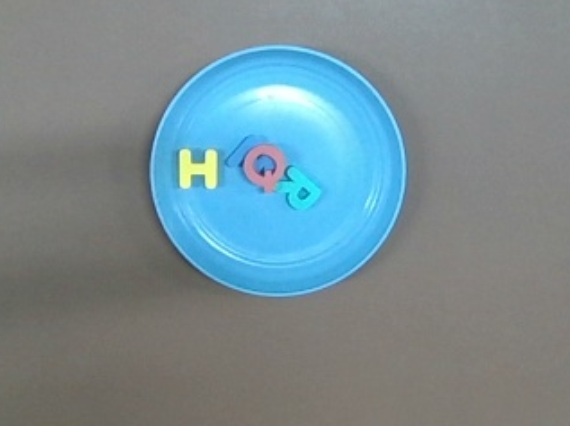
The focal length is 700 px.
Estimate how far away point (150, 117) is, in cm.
55.0
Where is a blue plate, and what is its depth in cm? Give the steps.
Position in the image: (279, 150)
Endpoints: (151, 171), (405, 171)
Apparent span = 405 − 151 = 254 px
Actual span ≈ 19.7 cm
Distance from the camera = focal length × actual span / apparent span = 700 × 19.7 / 254 = 54.3 cm
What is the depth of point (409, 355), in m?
0.60
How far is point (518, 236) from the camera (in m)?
0.58
